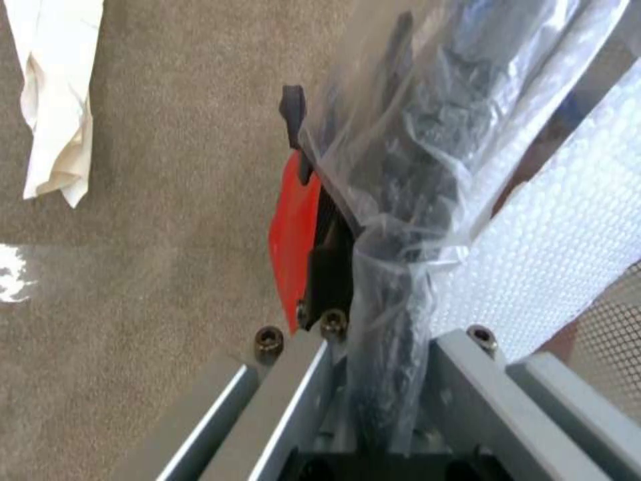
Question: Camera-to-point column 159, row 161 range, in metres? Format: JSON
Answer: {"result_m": 0.378}

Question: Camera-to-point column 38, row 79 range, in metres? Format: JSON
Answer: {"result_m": 0.320}

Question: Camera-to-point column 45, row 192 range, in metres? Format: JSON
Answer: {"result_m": 0.311}

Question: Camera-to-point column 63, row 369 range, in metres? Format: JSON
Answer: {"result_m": 0.338}

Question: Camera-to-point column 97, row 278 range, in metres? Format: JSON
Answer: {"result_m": 0.353}

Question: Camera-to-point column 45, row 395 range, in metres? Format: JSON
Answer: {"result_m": 0.332}

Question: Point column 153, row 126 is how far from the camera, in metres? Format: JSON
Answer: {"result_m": 0.378}

